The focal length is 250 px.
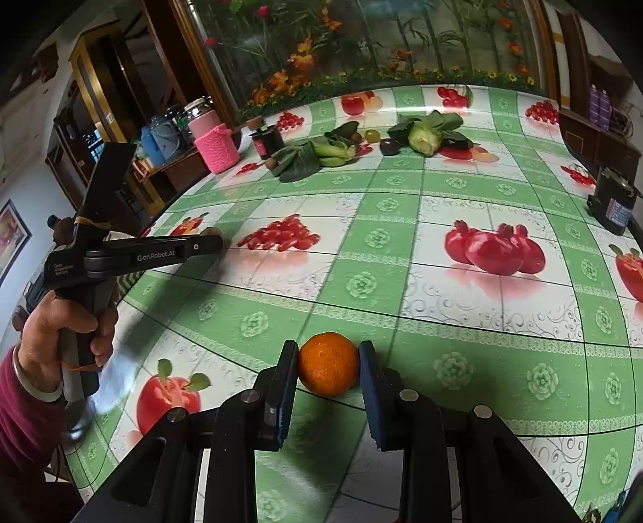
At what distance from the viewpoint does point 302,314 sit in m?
0.171

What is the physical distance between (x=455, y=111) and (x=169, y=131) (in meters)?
1.630

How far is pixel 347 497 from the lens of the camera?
86mm

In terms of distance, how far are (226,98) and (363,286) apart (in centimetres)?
156.9

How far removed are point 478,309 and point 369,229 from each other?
115 millimetres

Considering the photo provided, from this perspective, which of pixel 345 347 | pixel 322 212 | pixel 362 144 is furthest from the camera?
pixel 362 144

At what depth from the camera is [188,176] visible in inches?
54.32

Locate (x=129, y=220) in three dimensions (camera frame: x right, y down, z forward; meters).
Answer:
(-2.952, -1.003, 2.814)

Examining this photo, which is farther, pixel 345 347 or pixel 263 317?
pixel 263 317

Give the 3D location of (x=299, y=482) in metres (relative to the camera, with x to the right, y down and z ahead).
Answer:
(-0.012, 0.099, 0.097)

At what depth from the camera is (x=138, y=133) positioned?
4.333 feet

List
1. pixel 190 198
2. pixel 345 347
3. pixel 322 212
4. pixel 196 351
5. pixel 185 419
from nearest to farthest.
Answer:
pixel 185 419 → pixel 345 347 → pixel 196 351 → pixel 322 212 → pixel 190 198

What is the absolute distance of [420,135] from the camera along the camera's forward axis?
0.872 ft

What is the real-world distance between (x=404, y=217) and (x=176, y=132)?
1.714m

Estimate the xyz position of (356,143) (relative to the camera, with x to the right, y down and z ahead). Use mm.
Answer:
(54, -235, 360)

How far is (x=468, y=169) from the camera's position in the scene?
0.239 m

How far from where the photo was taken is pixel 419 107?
1.203ft

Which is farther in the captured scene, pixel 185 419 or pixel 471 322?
pixel 471 322

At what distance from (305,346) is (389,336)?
0.055 metres

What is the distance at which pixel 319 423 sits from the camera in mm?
118

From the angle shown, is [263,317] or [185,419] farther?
[263,317]

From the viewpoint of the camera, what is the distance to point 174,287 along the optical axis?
24.3 cm

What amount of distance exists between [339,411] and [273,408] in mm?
59
